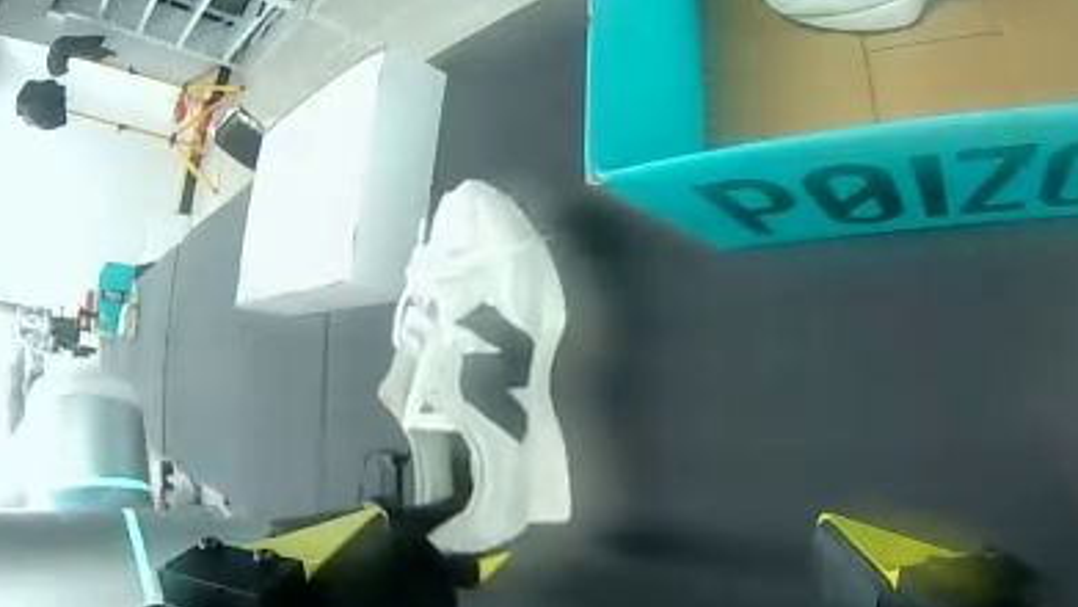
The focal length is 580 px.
> Cropping slivers off the image's lower edge, which object is lost sooner, the shoe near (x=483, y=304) or the shoebox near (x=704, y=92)?
A: the shoe B: the shoebox
A
> With x counting up from the image's left edge, would assigning the shoebox's x to the shoe by mistake give an x that is too large or too small?
A: too large B: too small
A
> If the shoe should be pushed away from the shoebox, do the fingers go on its right or left side in the camera image?
A: left B: right
B
> Was the camera aimed too far left to have the box near (x=343, y=175) centred?
A: yes B: no
B
